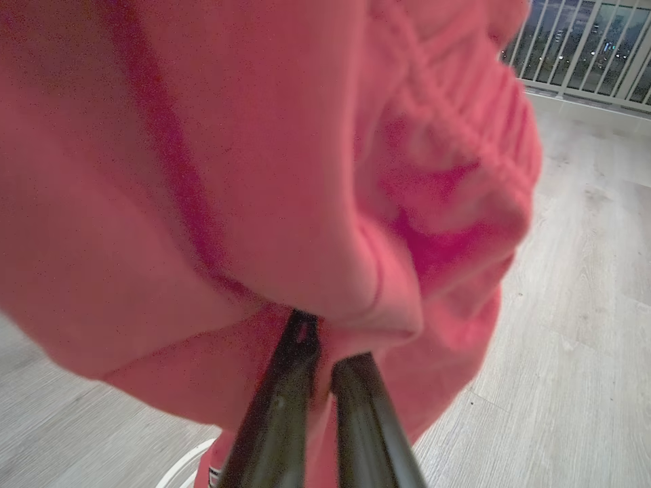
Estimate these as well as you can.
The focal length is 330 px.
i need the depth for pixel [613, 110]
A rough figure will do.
2945 mm
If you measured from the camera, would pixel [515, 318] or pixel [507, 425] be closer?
pixel [507, 425]
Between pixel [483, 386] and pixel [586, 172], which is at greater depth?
pixel [586, 172]
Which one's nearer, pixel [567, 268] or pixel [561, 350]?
pixel [561, 350]
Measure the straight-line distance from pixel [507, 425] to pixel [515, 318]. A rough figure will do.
334 mm
